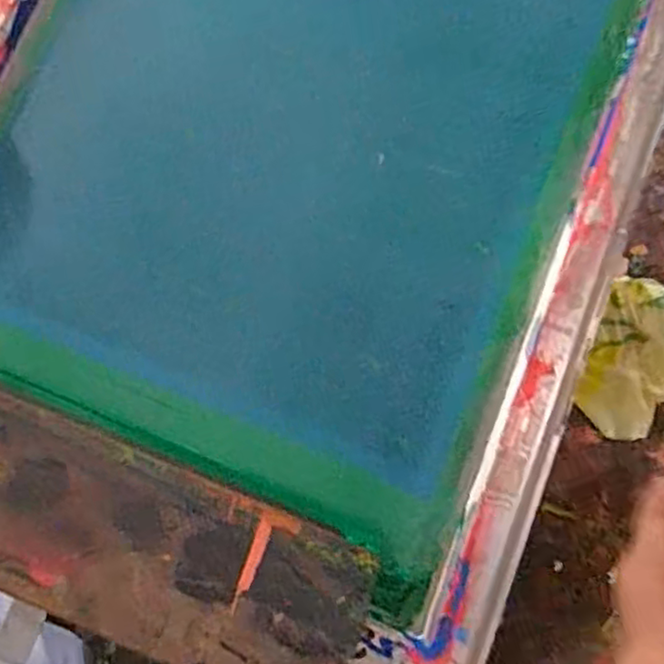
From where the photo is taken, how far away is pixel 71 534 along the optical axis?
0.42 metres

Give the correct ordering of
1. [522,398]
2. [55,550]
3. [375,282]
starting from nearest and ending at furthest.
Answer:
1. [55,550]
2. [522,398]
3. [375,282]

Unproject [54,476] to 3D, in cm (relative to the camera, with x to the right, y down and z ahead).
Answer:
(-18.5, 9.6, 43.9)

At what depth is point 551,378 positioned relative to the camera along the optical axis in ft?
1.55

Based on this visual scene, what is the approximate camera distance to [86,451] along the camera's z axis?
45.2cm

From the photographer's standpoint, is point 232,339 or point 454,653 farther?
point 232,339

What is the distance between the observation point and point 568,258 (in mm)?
488

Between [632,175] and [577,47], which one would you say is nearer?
[632,175]

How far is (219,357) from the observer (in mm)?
507

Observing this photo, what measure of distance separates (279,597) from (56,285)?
285 millimetres

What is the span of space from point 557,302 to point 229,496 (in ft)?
0.88

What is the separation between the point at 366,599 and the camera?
1.430 feet

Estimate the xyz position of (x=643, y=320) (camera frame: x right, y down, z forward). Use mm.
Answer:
(267, -10, 580)

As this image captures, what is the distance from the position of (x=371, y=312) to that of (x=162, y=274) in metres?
0.17

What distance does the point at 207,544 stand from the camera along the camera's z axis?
437 mm

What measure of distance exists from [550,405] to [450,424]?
0.07 metres

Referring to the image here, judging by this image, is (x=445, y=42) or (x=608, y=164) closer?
(x=608, y=164)

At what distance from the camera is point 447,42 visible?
56.3cm

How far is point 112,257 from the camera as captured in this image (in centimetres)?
52.7

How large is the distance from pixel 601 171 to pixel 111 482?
0.41 metres

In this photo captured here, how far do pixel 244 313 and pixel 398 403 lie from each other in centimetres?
13.9

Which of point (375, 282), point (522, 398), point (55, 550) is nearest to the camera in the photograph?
point (55, 550)

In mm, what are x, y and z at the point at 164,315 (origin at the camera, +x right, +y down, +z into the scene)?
(-131, -13, 517)
